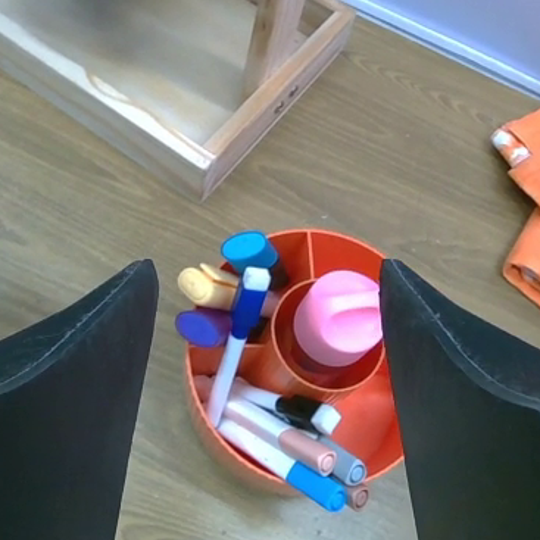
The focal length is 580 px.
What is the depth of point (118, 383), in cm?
11.4
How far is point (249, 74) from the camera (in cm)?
47.0
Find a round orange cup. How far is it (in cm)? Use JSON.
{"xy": [242, 437], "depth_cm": 30.8}
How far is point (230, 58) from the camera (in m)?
0.548
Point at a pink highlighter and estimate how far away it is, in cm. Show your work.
Location: (340, 317)
Edges: (337, 271), (337, 367)
Span in the image = 367 − 271 = 96 px
True span ≈ 4.7 cm
Depth = focal length × true span ÷ span in the image = 580 × 4.7 ÷ 96 = 28.4 cm
